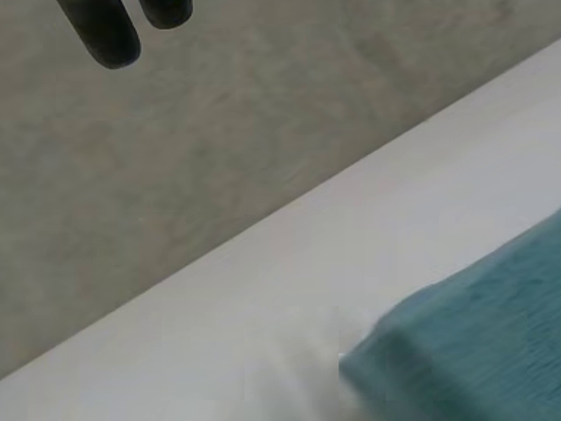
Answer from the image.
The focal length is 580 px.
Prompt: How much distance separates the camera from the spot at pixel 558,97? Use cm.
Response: 56.3 cm.

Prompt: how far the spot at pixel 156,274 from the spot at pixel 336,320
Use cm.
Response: 30.8 cm.

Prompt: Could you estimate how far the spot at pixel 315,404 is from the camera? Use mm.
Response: 330 mm.

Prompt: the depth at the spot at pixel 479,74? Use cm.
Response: 70.3 cm.

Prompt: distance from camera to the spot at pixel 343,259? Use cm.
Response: 48.2 cm.

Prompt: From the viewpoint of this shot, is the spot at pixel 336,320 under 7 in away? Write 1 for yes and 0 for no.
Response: 0

